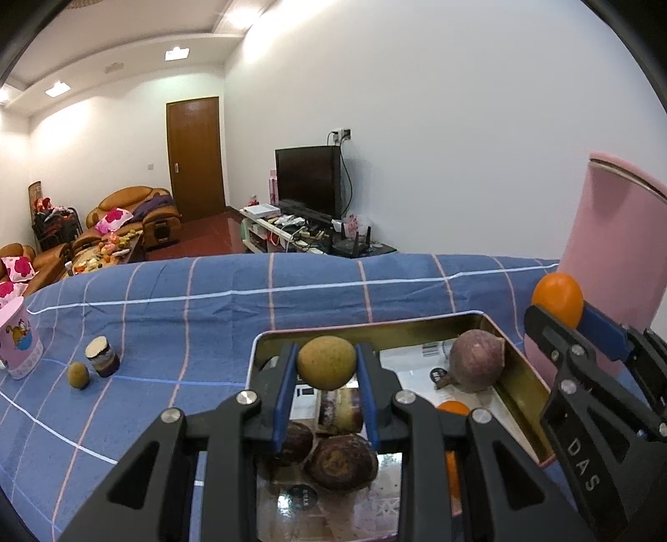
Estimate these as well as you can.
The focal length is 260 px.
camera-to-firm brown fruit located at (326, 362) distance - 0.104 metres
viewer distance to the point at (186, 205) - 3.584 metres
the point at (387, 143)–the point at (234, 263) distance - 1.229 metres
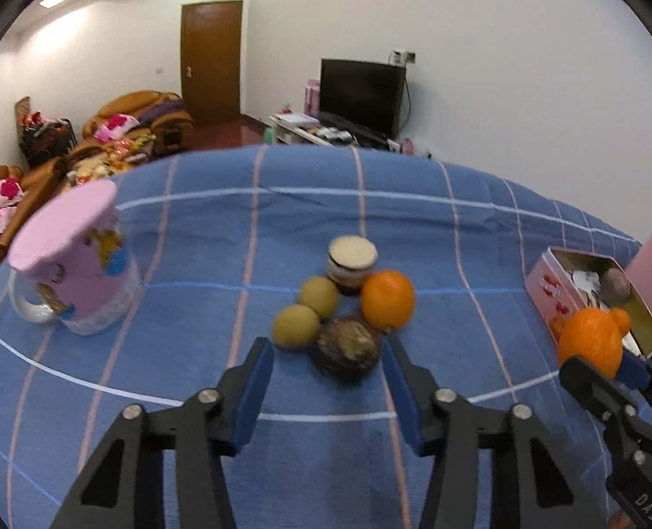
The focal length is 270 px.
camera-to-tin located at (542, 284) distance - 0.192 metres
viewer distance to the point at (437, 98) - 1.145 metres
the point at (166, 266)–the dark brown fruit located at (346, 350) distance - 0.161 metres
